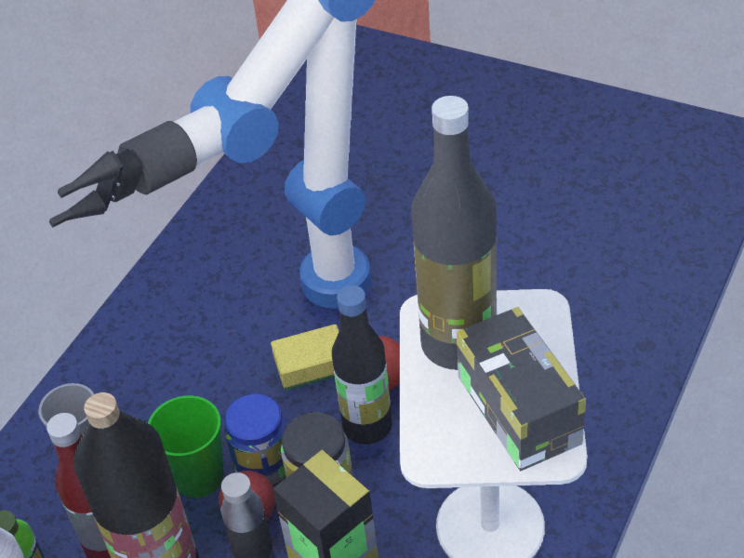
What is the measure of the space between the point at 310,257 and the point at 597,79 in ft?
6.168

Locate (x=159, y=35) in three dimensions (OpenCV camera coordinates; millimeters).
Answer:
(-593, -678, 3685)

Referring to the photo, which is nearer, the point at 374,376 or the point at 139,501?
the point at 139,501

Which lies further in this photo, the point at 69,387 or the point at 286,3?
the point at 69,387

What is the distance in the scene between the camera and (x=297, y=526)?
1.305 metres

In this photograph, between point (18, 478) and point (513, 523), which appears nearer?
point (513, 523)

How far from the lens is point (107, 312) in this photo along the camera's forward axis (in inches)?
68.40

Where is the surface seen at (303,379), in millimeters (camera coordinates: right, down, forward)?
(-84, 124, 1621)

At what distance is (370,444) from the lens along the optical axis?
1.564 m

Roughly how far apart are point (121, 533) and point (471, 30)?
2.517 m

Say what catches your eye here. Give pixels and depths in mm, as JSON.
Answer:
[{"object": "sponge", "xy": [305, 357], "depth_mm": 1614}]

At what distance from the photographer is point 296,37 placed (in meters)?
1.419

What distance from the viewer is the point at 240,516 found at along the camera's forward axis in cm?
138.0

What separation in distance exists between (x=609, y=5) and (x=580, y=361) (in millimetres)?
2216

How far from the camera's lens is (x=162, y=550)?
135.7cm

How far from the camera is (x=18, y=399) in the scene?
2.838 meters

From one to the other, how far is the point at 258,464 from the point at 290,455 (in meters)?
0.086

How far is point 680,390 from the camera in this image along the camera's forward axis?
5.203 ft
